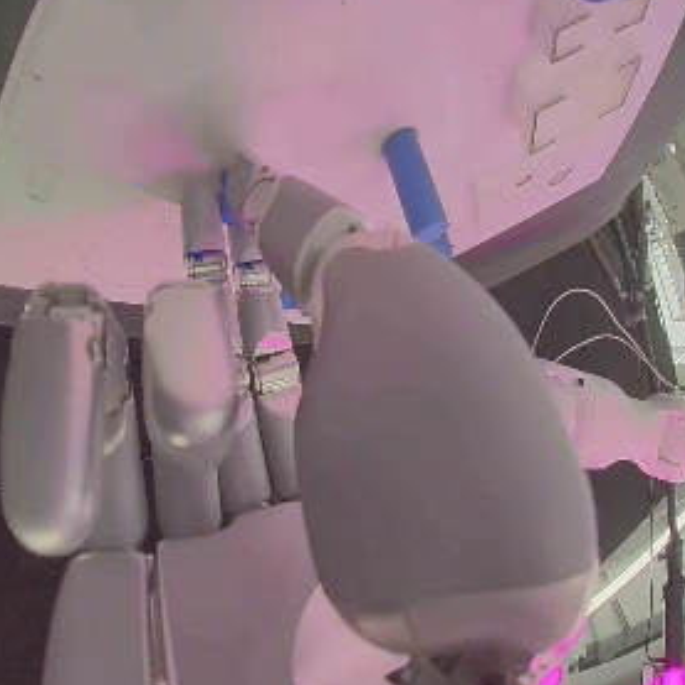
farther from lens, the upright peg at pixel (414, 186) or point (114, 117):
The upright peg at pixel (414, 186).
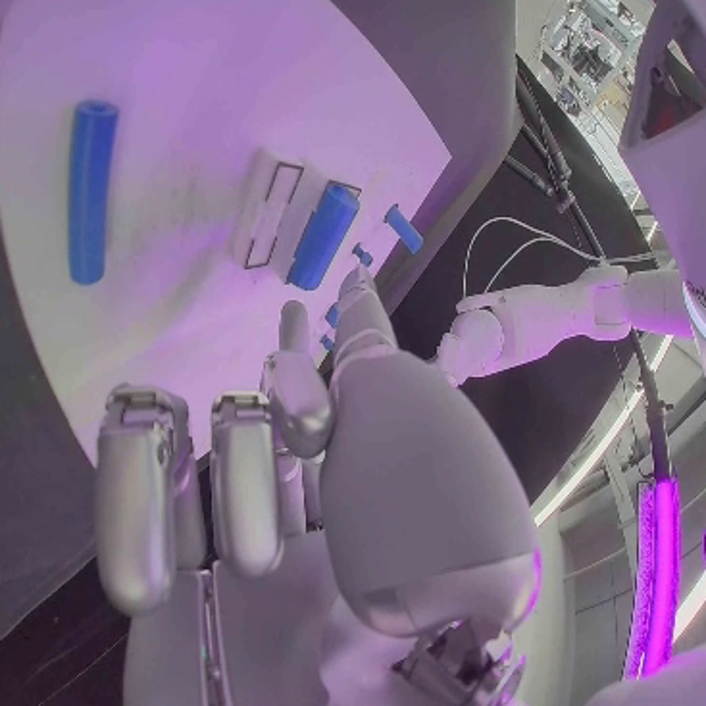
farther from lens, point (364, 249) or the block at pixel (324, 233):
Point (364, 249).
